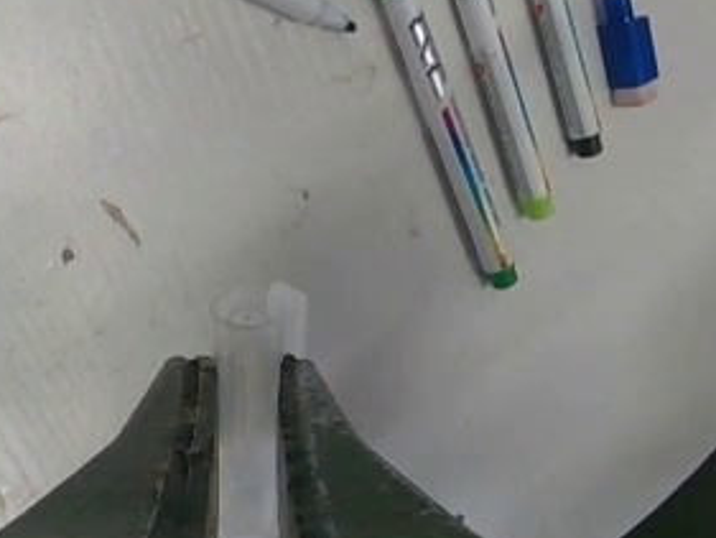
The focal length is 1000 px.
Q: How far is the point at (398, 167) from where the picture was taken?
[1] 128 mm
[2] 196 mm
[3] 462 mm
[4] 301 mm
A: [4] 301 mm
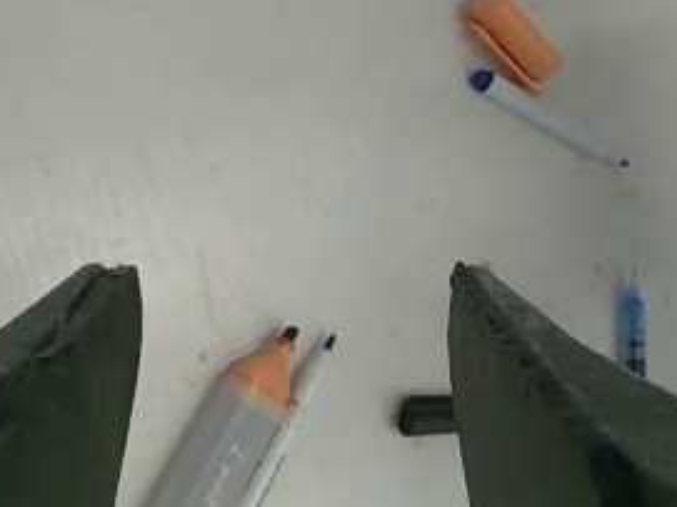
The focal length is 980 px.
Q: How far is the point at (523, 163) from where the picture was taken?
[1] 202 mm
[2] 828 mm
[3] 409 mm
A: [3] 409 mm
